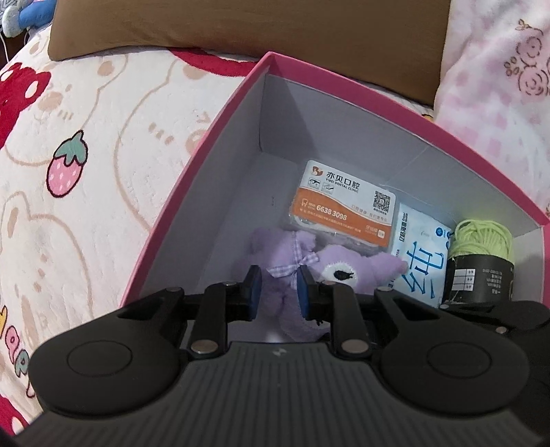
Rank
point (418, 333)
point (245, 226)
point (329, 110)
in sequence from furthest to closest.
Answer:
point (245, 226)
point (329, 110)
point (418, 333)

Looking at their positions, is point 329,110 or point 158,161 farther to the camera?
point 158,161

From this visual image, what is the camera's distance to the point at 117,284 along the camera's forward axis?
178mm

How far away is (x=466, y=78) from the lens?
164 millimetres

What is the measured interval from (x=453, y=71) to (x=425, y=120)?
0.118m

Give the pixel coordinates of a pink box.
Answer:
[195,160]

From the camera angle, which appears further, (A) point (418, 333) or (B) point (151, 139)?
(B) point (151, 139)

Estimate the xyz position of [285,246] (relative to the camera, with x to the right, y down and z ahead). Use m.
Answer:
(0.004, 0.019, 0.176)

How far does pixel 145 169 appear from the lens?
21.4 cm

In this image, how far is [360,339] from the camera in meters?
0.064

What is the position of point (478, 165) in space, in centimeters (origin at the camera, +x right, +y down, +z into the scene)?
(14.4, -3.8, 14.2)

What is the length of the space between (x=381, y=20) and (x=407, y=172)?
0.520 ft

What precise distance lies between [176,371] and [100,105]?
30.9 centimetres

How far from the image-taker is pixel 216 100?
24.6 cm

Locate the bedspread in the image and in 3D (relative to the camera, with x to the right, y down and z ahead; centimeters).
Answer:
(86, 144), at (-20.7, -7.8, 21.3)

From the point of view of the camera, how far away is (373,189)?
198 mm

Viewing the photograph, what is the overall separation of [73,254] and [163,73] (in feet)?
0.733

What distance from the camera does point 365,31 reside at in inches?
7.88

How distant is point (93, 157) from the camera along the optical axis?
8.29 inches
